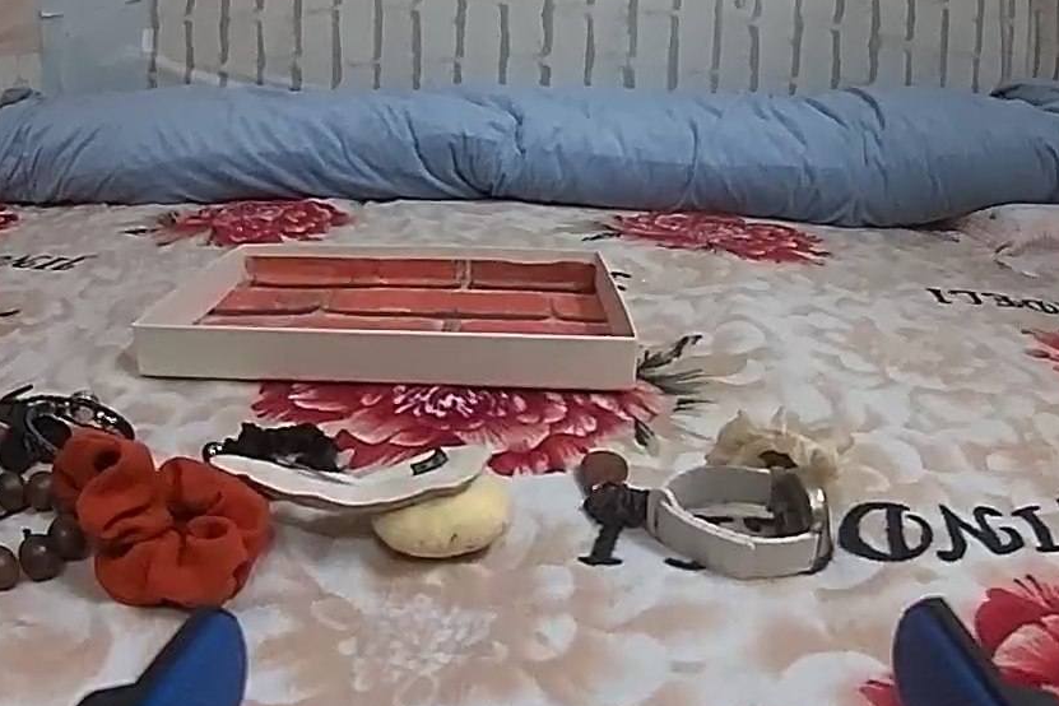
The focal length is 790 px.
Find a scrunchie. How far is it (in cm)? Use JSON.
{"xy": [177, 535], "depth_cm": 27.9}
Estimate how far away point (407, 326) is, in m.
0.58
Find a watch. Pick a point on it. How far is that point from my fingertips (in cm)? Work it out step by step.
Where the fingertips would meet: pixel (572, 589), depth ~ 12.9 cm
Watch: pixel (751, 529), depth ~ 34.5 cm
Forward = object depth - fingertip depth = 34.5 - 12.9 = 21.6 cm
Right of the fingertips ~ 8.3 cm
Down from the fingertips ~ 3.4 cm
Distance = sqrt(forward**2 + right**2 + down**2) = sqrt(21.6**2 + 8.3**2 + 3.4**2) = 23.4 cm
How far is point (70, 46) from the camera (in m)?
1.32
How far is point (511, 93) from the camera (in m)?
1.16
